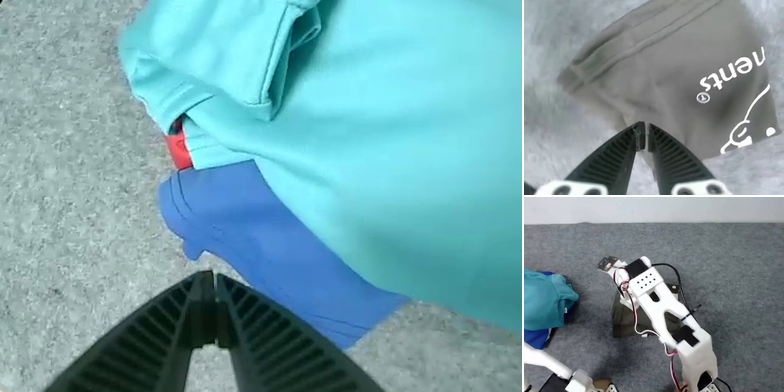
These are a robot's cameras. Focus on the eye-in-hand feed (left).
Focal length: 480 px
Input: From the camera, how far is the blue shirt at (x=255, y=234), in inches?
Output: ~9.3 in
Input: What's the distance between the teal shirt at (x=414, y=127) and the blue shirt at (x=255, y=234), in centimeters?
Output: ~9.0 cm
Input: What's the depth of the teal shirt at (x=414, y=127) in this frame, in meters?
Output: ~0.189 m
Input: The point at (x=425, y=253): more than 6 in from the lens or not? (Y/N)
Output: Y
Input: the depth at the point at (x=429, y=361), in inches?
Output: ~10.3 in
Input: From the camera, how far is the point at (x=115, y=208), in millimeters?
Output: ~314 mm
